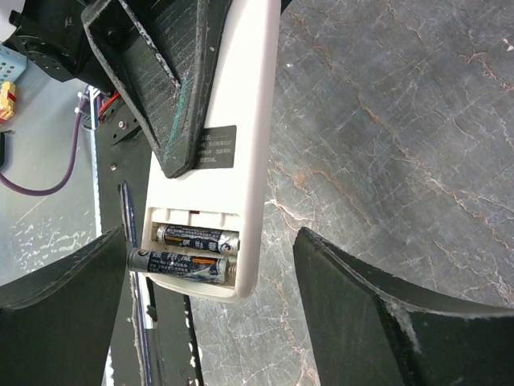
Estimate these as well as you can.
<question>how far ahead of the gripper tips is the small dark label at 218,137 along its axis
(Unit: cm) Round it. Spell it out.</question>
<answer>Two centimetres.</answer>
<question>How far are the tips of the gripper jaws from the tiny silvery battery at 204,269? (Unit: cm) Round it. Spell it out.</question>
<answer>Two centimetres.</answer>
<question>Gripper pointing at the small dark label at 218,137 with under 2 centimetres of offset from its axis?</question>
<answer>No.</answer>
<question>From the camera, how far is the small silvery-dark battery at 216,240? (Unit: cm) Round it. Spell it out.</question>
<answer>Thirteen centimetres.</answer>
